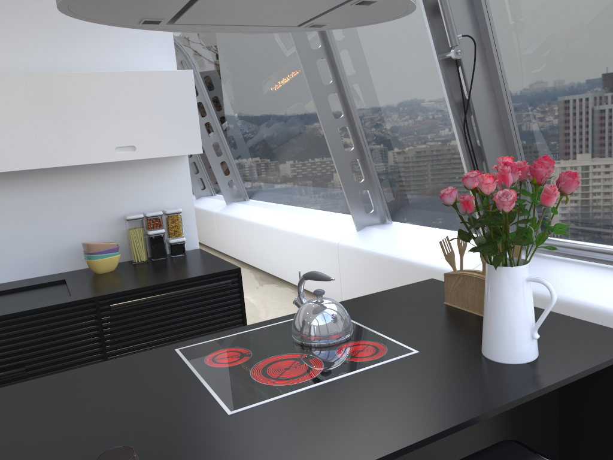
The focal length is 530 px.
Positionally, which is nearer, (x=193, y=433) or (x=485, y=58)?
(x=193, y=433)

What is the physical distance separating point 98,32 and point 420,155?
2.38m

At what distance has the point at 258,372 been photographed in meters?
1.63

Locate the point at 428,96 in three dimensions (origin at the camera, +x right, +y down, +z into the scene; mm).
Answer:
(844, -923, 3678)

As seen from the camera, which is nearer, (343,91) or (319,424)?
(319,424)

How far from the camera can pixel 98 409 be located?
149 centimetres

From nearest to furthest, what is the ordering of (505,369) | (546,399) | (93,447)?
(93,447), (505,369), (546,399)

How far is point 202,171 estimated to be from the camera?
9.14m

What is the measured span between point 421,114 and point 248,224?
3242 mm

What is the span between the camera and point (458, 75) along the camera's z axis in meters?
3.11

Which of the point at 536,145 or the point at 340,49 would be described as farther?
the point at 340,49

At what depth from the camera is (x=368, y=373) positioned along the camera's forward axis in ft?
5.13

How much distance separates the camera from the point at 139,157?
319 cm

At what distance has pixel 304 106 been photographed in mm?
5209

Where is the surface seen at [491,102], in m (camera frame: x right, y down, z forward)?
(1.10, -0.76, 3.14)

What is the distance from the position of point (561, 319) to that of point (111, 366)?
1.55 m

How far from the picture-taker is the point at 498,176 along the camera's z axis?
56.8 inches

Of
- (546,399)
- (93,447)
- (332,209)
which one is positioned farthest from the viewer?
(332,209)

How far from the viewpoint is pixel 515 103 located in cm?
309

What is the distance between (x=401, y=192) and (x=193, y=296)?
2172 mm

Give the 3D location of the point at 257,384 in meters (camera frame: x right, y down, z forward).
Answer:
(-0.14, 0.45, 1.55)

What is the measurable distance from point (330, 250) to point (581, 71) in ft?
8.63

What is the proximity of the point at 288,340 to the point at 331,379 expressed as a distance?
0.36m
